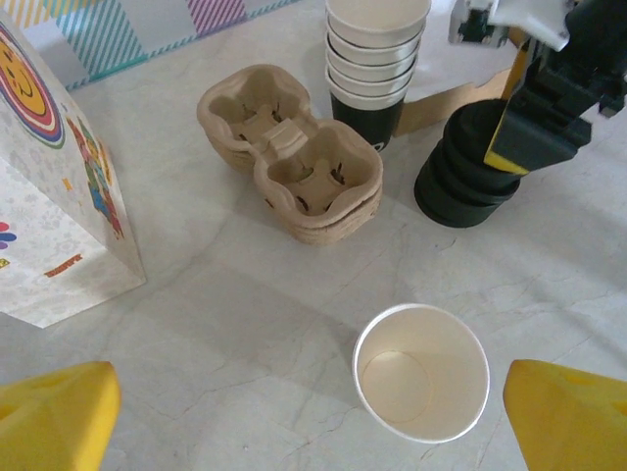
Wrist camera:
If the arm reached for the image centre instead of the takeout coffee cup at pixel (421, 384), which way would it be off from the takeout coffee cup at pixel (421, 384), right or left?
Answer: left
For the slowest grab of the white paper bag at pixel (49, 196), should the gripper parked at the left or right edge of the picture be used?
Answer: right
